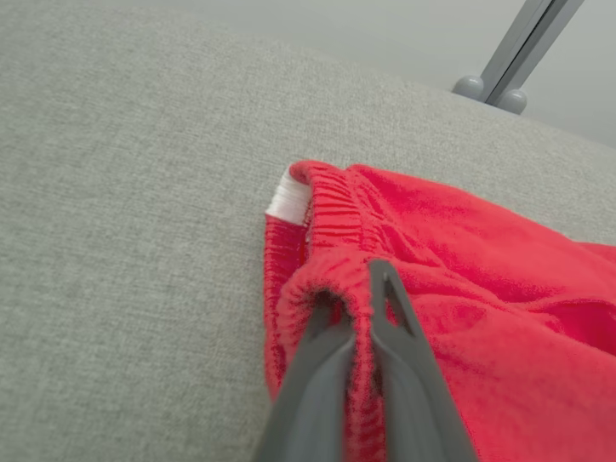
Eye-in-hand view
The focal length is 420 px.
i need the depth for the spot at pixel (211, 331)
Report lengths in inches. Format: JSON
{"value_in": 6}
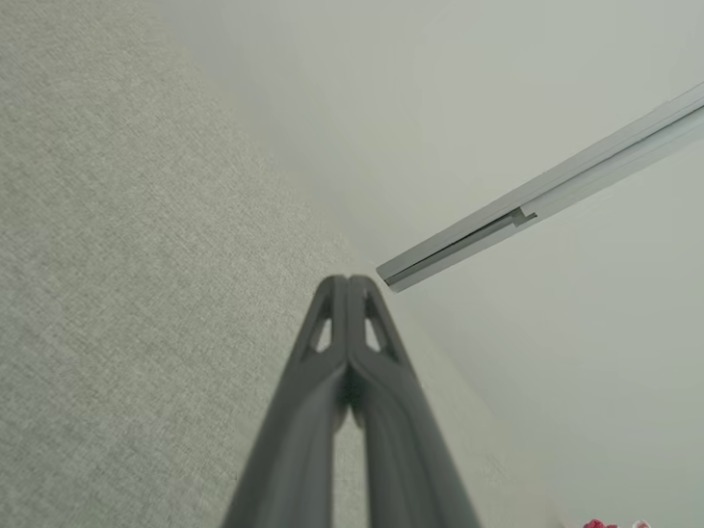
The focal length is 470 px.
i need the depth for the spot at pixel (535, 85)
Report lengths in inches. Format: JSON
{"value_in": 24}
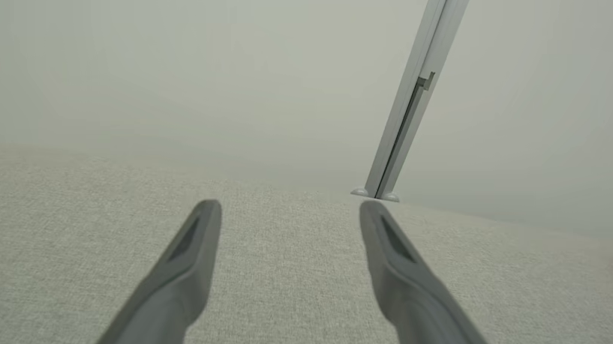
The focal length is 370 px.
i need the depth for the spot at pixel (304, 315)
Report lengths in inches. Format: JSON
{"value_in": 10}
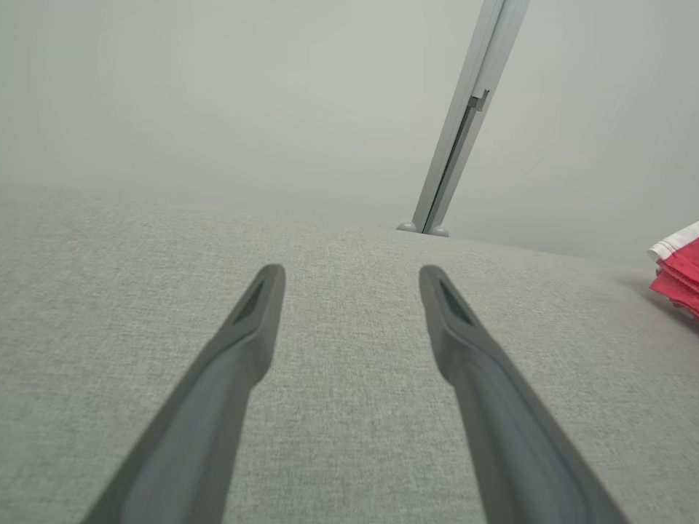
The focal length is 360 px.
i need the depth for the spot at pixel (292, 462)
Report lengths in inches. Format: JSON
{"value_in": 6}
